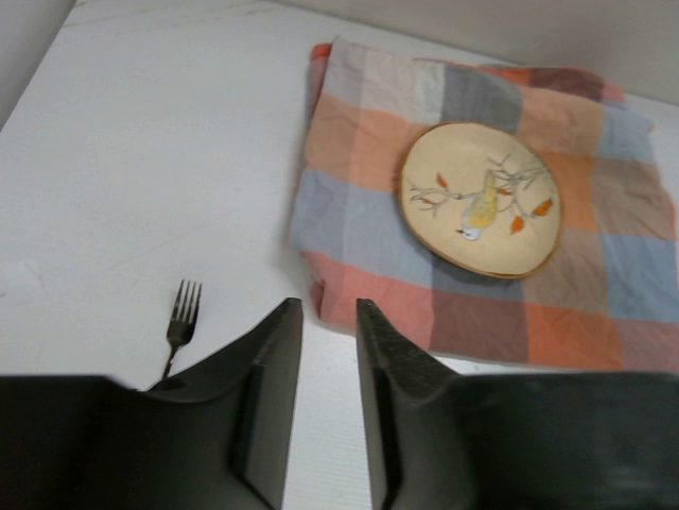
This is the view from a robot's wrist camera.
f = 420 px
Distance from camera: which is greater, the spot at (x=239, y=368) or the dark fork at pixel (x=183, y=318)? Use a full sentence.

Of the spot at (x=239, y=368) and the dark fork at pixel (x=183, y=318), the one farther from the camera is the dark fork at pixel (x=183, y=318).

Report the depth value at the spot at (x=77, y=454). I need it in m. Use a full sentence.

From the viewpoint of this photo, the spot at (x=77, y=454) is 0.031 meters away.

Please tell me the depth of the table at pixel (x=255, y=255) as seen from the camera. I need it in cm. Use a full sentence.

Measured from the camera, the table at pixel (x=255, y=255) is 41.9 centimeters away.

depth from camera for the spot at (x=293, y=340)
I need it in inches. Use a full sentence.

The spot at (x=293, y=340) has a depth from the camera of 5.2 inches.

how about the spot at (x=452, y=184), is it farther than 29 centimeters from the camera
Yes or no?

Yes

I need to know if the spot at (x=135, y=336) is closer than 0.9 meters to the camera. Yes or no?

Yes

